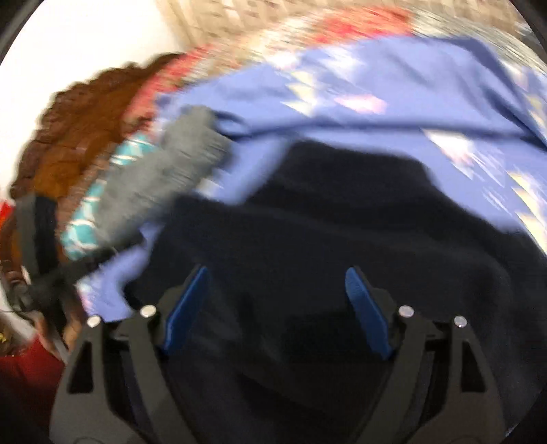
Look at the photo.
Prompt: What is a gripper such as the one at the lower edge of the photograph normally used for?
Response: A gripper is normally used for grasping, holding and moving objects.

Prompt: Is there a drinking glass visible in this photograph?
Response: No, there is no drinking glass visible in the photograph.

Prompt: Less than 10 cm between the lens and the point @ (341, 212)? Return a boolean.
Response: False

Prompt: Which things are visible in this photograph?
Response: The photograph shows a large piece of dark fabric, patterned cloths, a grey fabric item, a brown wooden-looking structure, and black gripper parts with blue tips.

